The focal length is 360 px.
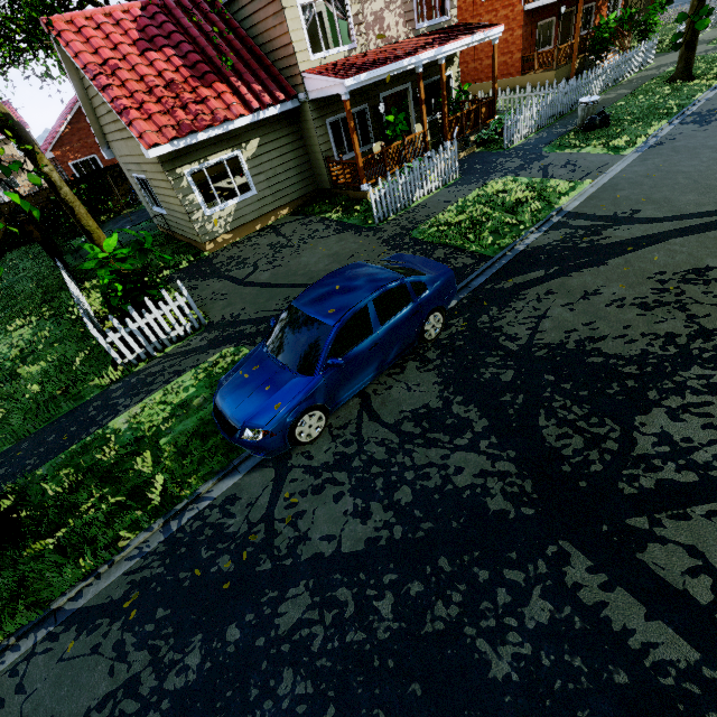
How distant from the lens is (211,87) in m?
11.0

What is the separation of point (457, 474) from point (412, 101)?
50.6 feet

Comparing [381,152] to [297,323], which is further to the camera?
[381,152]

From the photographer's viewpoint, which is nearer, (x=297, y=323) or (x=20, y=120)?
(x=297, y=323)

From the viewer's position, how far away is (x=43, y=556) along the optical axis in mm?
4910

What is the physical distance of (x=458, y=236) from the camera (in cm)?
898

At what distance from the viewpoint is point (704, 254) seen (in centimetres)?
644

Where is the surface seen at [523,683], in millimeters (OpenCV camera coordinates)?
(1344, 2647, 2916)

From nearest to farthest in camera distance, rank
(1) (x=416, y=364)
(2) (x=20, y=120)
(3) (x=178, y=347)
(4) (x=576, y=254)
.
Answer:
(1) (x=416, y=364) → (4) (x=576, y=254) → (3) (x=178, y=347) → (2) (x=20, y=120)

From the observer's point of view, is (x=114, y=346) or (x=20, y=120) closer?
(x=114, y=346)

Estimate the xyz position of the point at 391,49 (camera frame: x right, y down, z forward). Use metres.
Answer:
(1.11, -10.40, 12.08)

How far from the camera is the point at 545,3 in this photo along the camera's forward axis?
722 inches

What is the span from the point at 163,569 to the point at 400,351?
4.38 metres

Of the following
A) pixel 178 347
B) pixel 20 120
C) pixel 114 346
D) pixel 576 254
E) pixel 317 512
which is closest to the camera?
pixel 317 512

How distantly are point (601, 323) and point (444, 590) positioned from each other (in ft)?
15.6

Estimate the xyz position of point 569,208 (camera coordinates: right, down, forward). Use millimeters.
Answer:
(5348, -3787, 9078)

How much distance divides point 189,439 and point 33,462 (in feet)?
10.3

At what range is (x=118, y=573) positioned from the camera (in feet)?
14.8

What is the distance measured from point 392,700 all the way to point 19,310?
15979 mm

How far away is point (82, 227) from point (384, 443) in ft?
37.0

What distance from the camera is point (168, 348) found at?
8.20 meters

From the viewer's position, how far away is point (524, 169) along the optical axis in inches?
456

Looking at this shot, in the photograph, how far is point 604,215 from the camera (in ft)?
27.4
